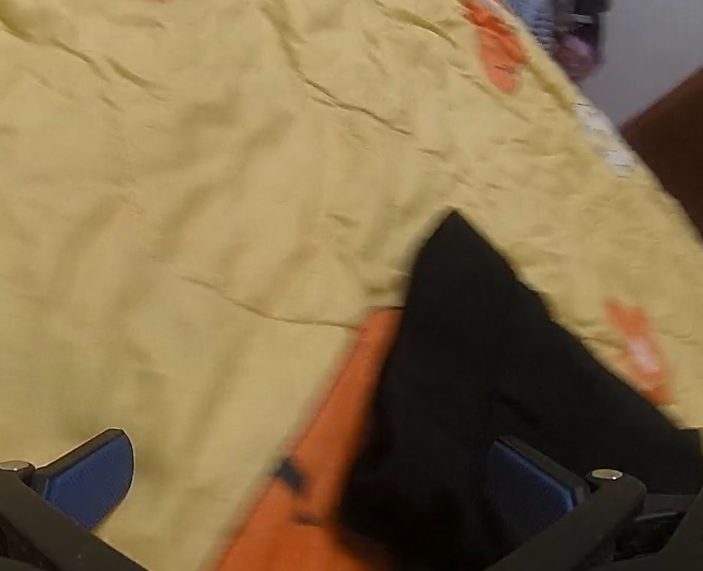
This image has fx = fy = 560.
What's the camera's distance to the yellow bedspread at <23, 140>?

Estimated at 16.6cm.

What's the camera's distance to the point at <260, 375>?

Estimated at 18.5cm.

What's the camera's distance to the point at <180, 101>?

Estimated at 22.0cm.

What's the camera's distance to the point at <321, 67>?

Estimated at 29.7cm.

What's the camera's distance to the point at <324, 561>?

Estimated at 16.5cm.

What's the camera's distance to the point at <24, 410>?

Estimated at 13.2cm.

